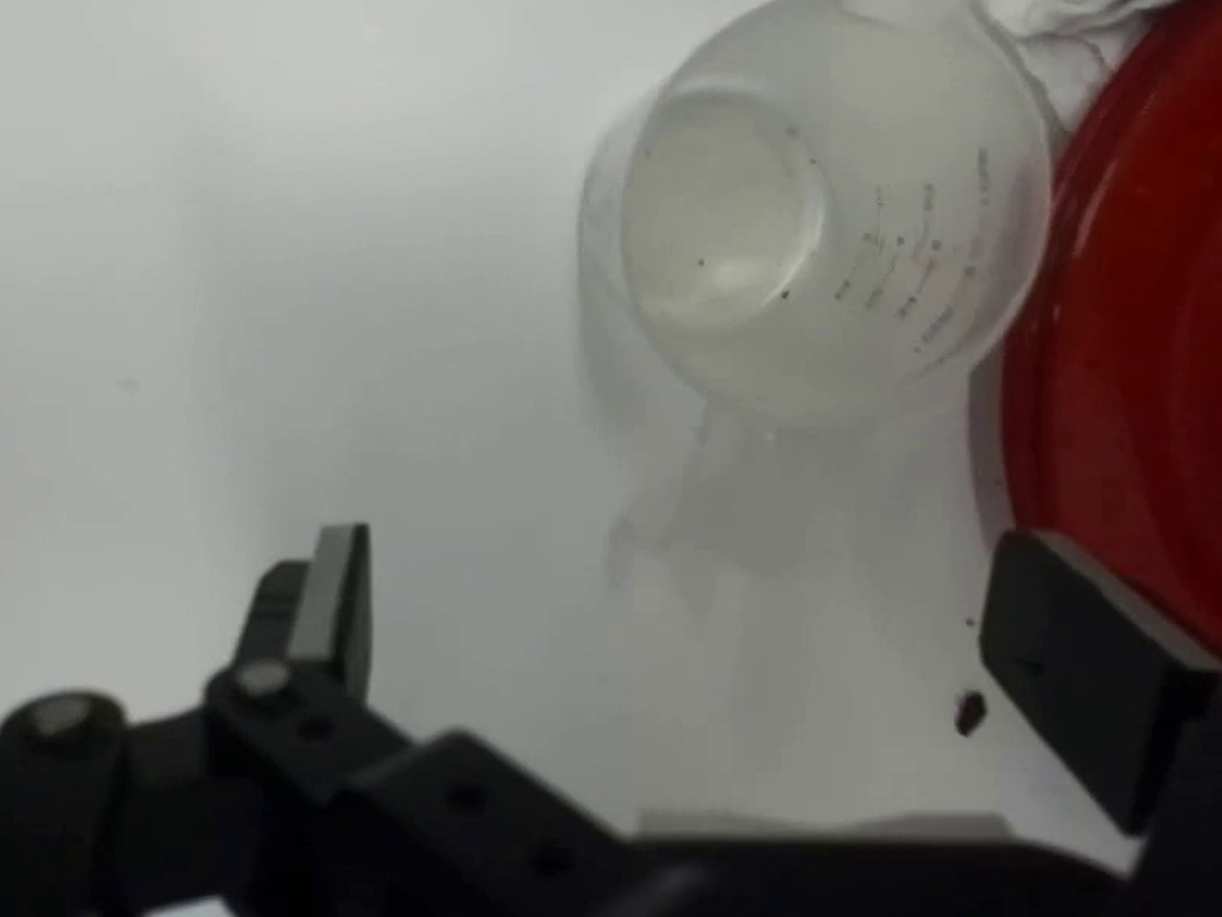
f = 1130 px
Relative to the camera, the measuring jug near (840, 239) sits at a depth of 11.5 inches.
